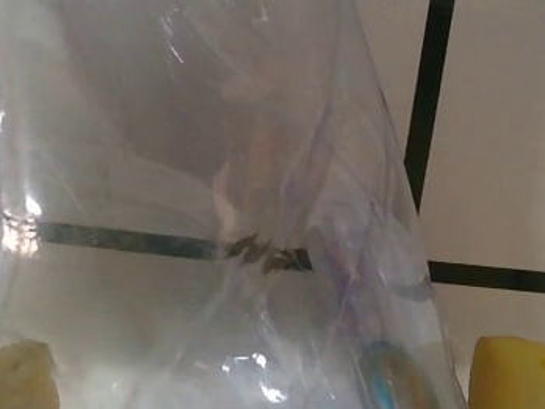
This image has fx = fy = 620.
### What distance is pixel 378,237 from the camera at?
10.6 centimetres

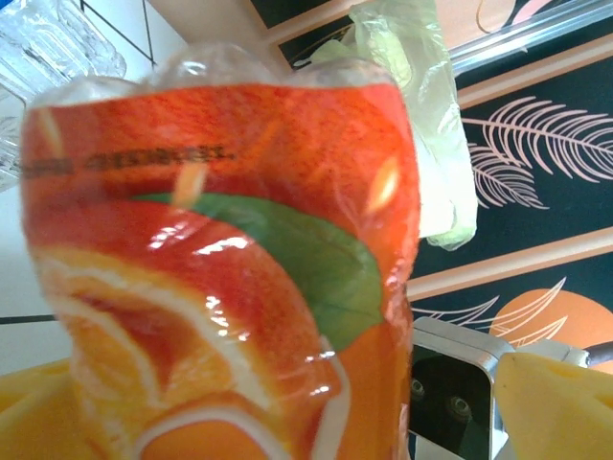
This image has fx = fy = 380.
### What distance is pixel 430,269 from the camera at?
75.7 centimetres

